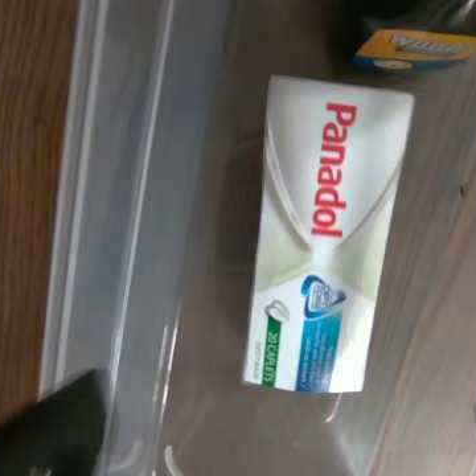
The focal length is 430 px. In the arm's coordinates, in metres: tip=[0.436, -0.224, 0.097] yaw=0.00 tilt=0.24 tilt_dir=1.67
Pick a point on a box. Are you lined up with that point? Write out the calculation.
Box: pixel (327, 238)
Where the gripper would land: (304, 285)
Gap right in the image ≈ 0.008 m
Gap up in the image ≈ 0.019 m
Image right, in the arm's axes = (cos(yaw), sin(yaw)) = (cos(0.00), sin(0.00)) = (1.000, 0.000)
Image up, in the arm's axes = (-sin(yaw), cos(yaw)) = (0.000, 1.000)
Move = gap right * image right + gap up * image up = 0.008 * (1.000, 0.000) + 0.019 * (0.000, 1.000) = (0.008, 0.019) m
Target = tip + move = (0.436, -0.224) + (0.008, 0.019) = (0.444, -0.205) m
Length of the move = sqrt(0.008^2 + 0.019^2) = 0.021 m
Lined up (within 0.02 m)? 0.021 >= 0.02, so no
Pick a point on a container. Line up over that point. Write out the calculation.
Container: pixel (117, 198)
Where the gripper would land: (304, 285)
Gap right in the image ≈ -0.084 m
Gap up in the image ≈ 0.030 m
Image right, in the arm's axes = (cos(yaw), sin(yaw)) = (cos(0.00), sin(0.00)) = (1.000, 0.000)
Image up, in the arm's axes = (-sin(yaw), cos(yaw)) = (0.000, 1.000)
Move = gap right * image right + gap up * image up = -0.084 * (1.000, 0.000) + 0.030 * (0.000, 1.000) = (-0.084, 0.030) m
Target = tip + move = (0.436, -0.224) + (-0.084, 0.030) = (0.352, -0.194) m
Length of the move = sqrt((-0.084)^2 + 0.030^2) = 0.089 m
Already lined up (within 0.02 m)? 0.089 >= 0.02, so no
